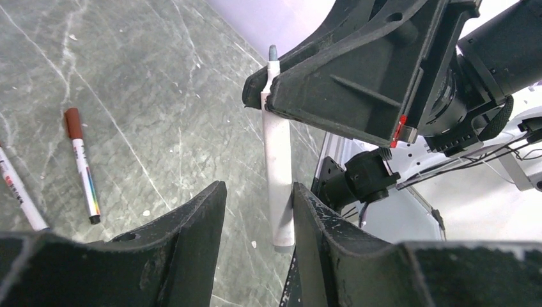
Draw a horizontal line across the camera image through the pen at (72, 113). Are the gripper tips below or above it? below
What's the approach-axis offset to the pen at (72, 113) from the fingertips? 157 mm
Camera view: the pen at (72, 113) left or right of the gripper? left
